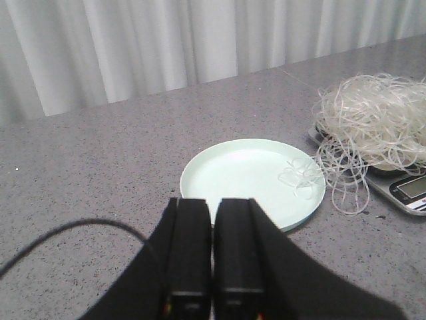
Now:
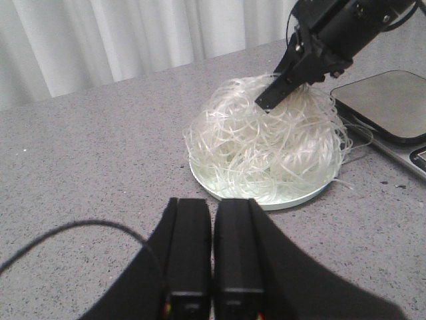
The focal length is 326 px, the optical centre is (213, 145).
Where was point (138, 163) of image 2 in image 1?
[130, 186]
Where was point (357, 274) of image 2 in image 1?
hidden
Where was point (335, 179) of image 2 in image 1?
[319, 207]
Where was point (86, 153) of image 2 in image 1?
[78, 174]
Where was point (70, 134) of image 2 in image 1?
[63, 154]
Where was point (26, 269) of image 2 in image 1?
[15, 290]
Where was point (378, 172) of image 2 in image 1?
[360, 202]
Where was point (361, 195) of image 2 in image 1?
[343, 224]
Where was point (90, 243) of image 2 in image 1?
[79, 266]
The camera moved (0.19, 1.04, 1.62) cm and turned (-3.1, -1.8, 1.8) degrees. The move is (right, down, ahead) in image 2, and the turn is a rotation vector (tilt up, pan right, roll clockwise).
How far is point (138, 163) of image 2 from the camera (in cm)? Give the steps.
Match in image 1: (130, 186)
Lens distortion: small
Corrected for the turn = (130, 186) rotated by (3.1, 1.8, -1.8) degrees = (142, 170)
Disparity in y = 170 - 163 = 7 px, too small to triangulate
Depth by eye ≈ 44.8 cm
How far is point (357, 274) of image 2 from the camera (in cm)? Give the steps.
Match in image 1: hidden, so can't triangulate
Depth by eye ≈ 28.5 cm
